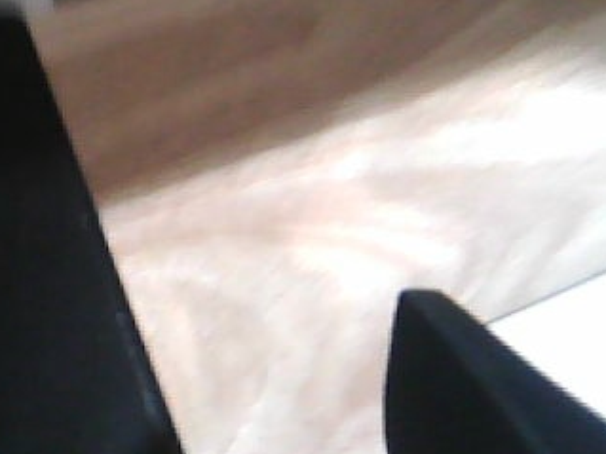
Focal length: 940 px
Estimate depth: the spot at pixel x=492, y=321. (in cm) Answer in JSON.
=> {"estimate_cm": 24.0}
Identify whichever of the spot at pixel x=578, y=375 and the spot at pixel x=35, y=369 lies farther from the camera. Answer in JSON.
=> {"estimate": "spot at pixel x=578, y=375"}
Estimate the distance from the camera to the spot at pixel x=8, y=318. (in cm) Answer in JSON.
=> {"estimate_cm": 14.6}
Depth reading at the spot at pixel x=94, y=263? (in cm) Answer in JSON.
=> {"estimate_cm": 15.3}
Distance of the spot at pixel x=137, y=337 from the lens? (in cm) Answer in JSON.
=> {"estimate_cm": 15.2}
Compute the depth of the spot at pixel x=544, y=396 in camera coordinates. (in cm) Answer in JSON.
=> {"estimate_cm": 10.3}
